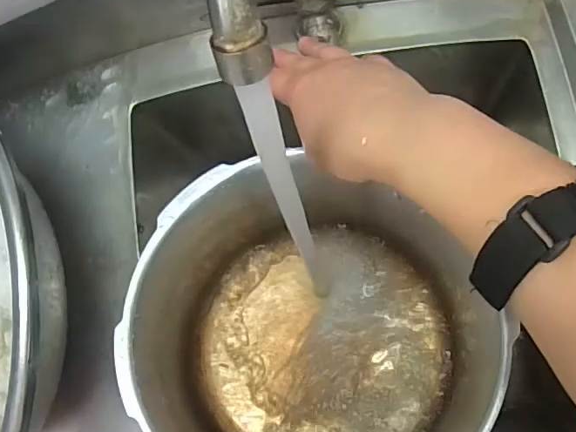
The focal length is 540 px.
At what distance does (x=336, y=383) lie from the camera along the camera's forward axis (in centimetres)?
42.9

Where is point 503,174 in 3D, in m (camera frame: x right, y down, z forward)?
(0.090, -0.019, 0.213)

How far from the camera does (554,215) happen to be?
0.634ft

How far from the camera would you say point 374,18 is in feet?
1.43

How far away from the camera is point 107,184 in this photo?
17.76 inches

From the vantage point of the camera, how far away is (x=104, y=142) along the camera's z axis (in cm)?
45.8

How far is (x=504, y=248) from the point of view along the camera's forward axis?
0.679 feet

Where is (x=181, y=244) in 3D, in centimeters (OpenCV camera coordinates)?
(-7.1, 1.8, 35.5)

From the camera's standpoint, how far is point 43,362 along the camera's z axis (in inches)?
14.41

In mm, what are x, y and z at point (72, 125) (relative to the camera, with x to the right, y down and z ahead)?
(-200, -89, 469)

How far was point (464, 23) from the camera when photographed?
0.42 meters

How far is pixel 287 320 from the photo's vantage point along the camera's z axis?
17.94 inches
